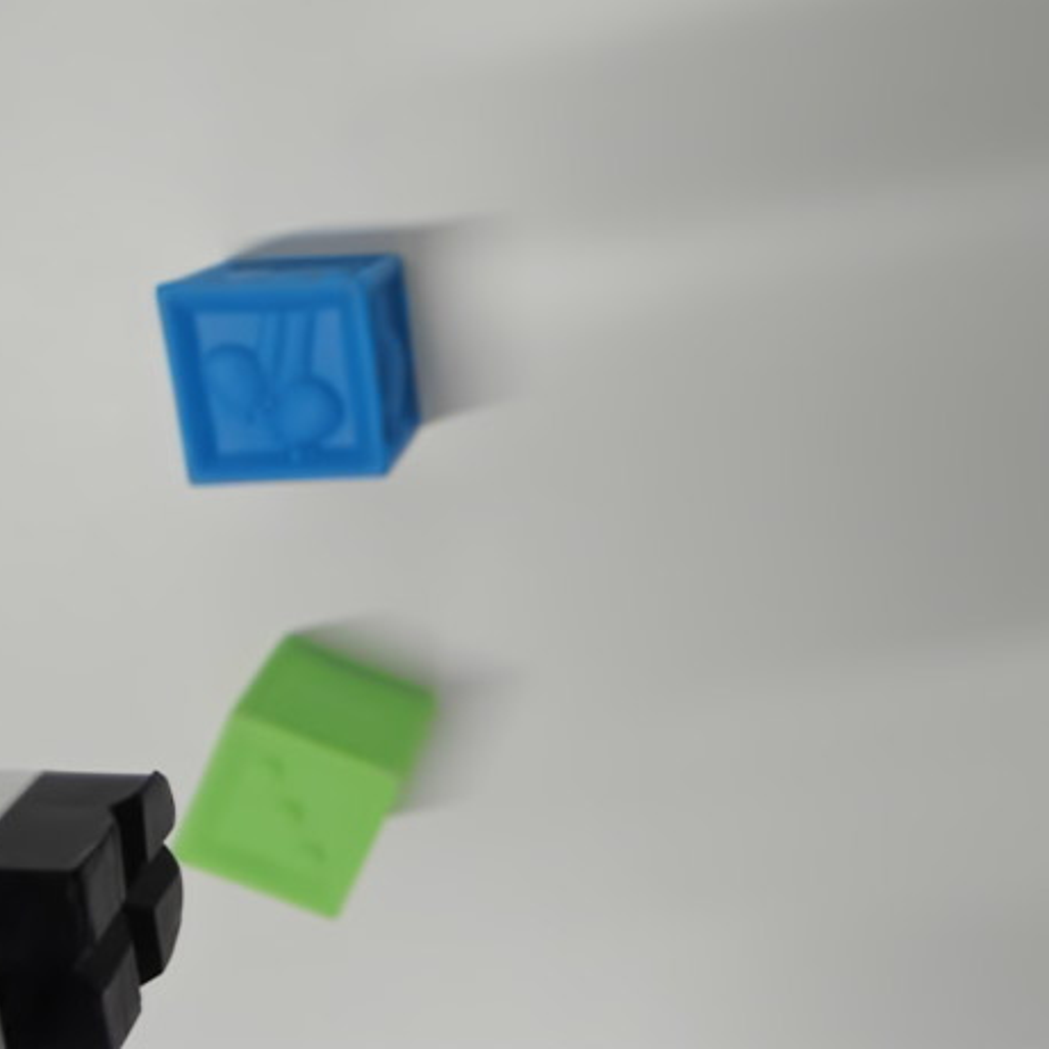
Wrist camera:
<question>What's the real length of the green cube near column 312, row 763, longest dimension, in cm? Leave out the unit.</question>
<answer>7.4</answer>
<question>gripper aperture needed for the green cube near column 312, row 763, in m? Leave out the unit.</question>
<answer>0.053</answer>
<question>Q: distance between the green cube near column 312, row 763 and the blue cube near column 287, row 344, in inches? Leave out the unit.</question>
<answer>4.8</answer>
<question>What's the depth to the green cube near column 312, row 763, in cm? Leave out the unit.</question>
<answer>34.0</answer>
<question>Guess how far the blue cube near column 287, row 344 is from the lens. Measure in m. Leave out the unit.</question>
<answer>0.305</answer>
